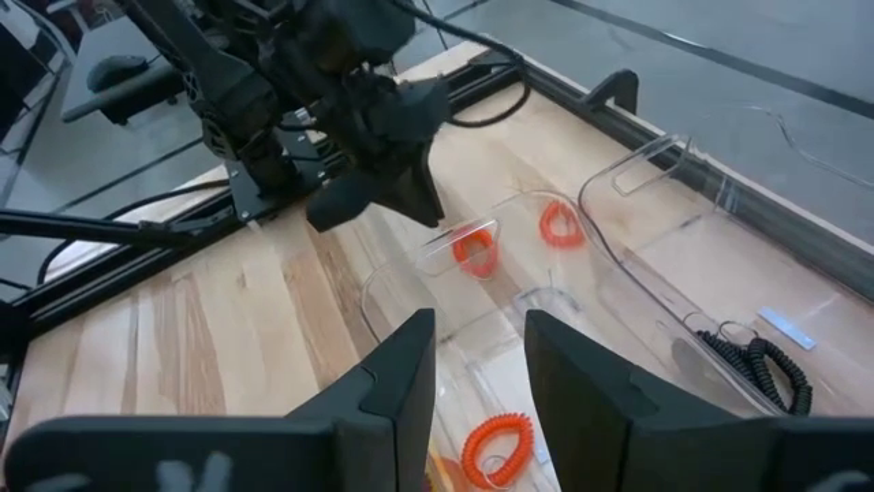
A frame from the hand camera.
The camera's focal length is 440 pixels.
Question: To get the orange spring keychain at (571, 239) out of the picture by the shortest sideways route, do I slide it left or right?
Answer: right

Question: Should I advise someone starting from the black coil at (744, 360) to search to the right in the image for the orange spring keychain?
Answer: no

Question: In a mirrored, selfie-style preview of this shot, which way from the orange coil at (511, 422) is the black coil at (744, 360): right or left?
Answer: left

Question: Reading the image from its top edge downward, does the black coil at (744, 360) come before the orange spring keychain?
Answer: no

